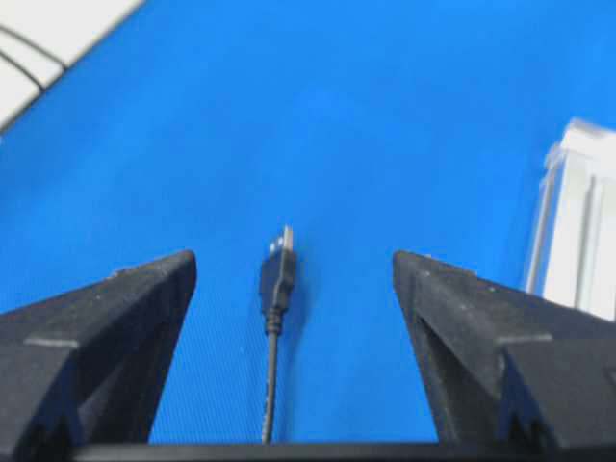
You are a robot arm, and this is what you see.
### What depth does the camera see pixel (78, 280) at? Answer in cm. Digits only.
24.2

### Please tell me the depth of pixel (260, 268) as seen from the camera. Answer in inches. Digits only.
10.2

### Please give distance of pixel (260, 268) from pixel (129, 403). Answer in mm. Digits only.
145

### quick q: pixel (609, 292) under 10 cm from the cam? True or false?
False

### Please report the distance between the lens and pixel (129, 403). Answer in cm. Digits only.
11.5

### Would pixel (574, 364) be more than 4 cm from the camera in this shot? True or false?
True

